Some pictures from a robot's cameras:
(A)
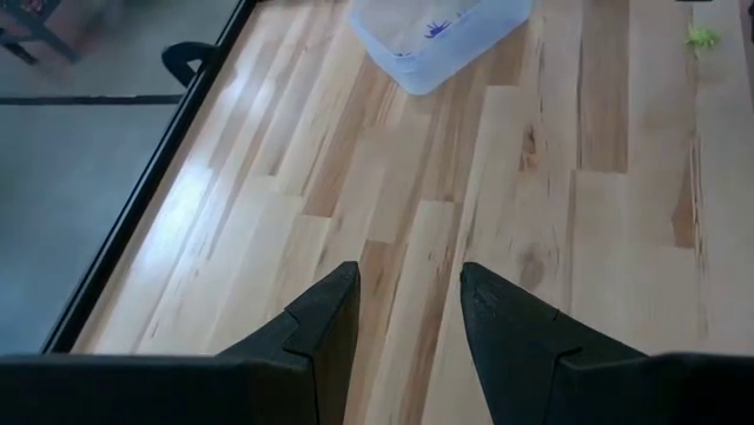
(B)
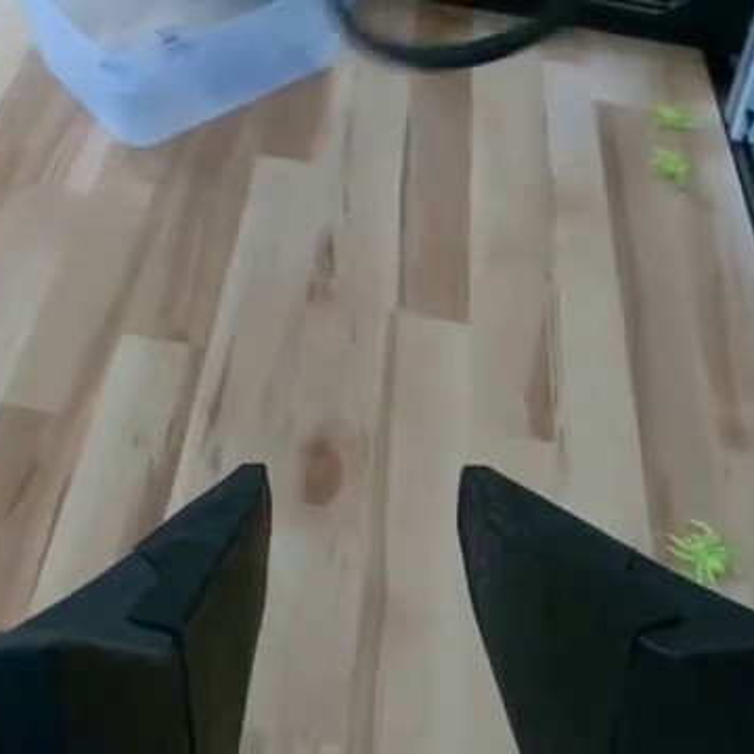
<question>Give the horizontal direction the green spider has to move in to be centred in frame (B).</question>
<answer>left</answer>
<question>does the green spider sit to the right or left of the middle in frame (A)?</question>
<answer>right</answer>
